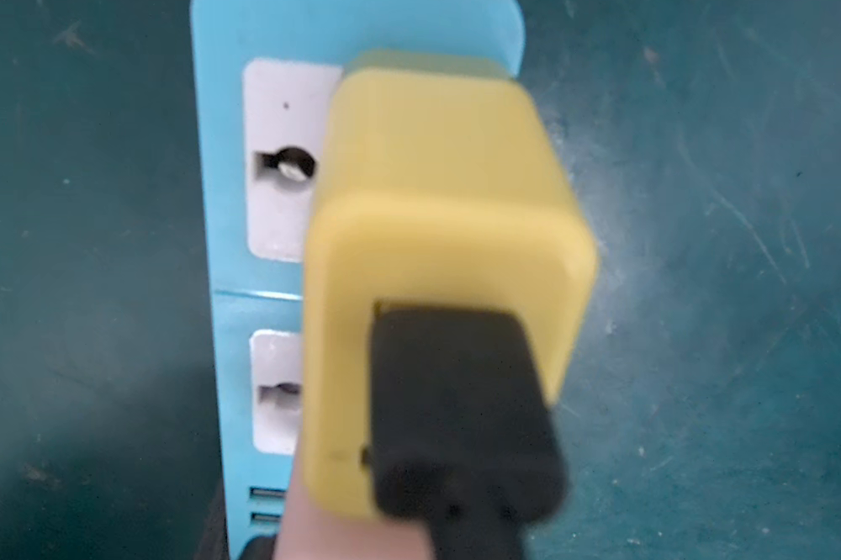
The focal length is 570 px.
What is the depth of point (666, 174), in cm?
13.0
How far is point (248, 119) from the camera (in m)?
0.093
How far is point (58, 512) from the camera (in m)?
0.200
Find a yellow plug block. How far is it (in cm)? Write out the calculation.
Pixel: (446, 219)
Opposite edges: (304, 280), (587, 299)
Size in pixels = √((587 − 304)² + (299 − 280)²) = 284 px
True size ≈ 3.2 cm
Depth = focal length × true size ÷ size in pixels = 570 × 3.2 ÷ 284 = 6.4 cm
